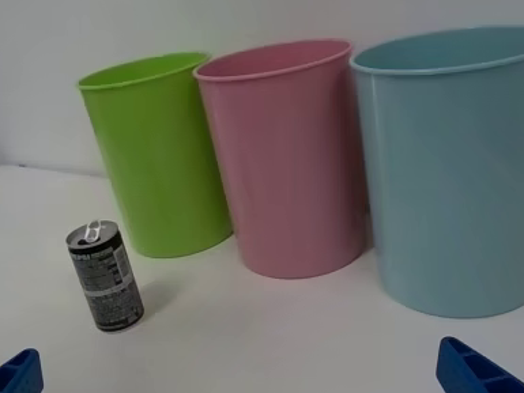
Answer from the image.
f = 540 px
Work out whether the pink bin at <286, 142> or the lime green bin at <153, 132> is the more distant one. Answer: It would be the lime green bin.
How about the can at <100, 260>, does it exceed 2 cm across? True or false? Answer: True.
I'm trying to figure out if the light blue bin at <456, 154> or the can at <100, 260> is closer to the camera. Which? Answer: The light blue bin, it seems.
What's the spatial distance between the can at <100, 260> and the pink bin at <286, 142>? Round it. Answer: It comes to 21 cm.
